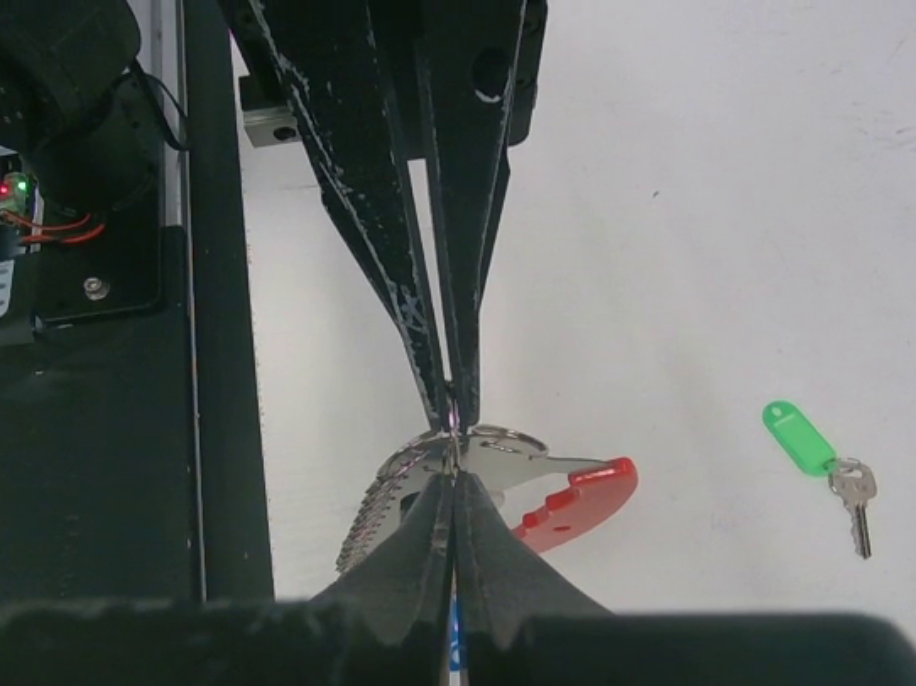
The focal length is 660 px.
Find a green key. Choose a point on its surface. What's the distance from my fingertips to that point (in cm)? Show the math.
Where the fingertips would meet: pixel (453, 492), depth ≈ 14.9 cm
Green key: pixel (793, 431), depth ≈ 36.4 cm
Forward = object depth − fingertip depth = 36.4 − 14.9 = 21.5 cm
Right of the fingertips ≈ 18.7 cm
Down from the fingertips ≈ -0.8 cm
Total distance = √(forward² + right² + down²) = √(21.5² + 18.7² + (-0.8)²) = 28.5 cm
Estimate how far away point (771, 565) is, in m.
0.34
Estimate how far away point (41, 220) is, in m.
0.41
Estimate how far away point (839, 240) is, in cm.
43.1
